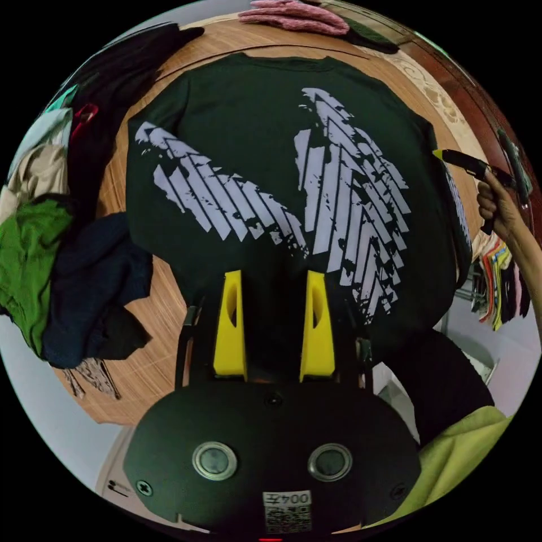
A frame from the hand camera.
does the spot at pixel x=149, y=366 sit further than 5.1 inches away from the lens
Yes.

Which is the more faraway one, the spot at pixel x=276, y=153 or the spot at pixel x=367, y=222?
The spot at pixel x=367, y=222.

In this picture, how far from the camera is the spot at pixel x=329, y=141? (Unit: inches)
8.2 inches.

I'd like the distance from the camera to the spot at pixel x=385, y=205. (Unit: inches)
9.3 inches.

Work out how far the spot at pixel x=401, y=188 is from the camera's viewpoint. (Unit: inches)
9.1 inches.

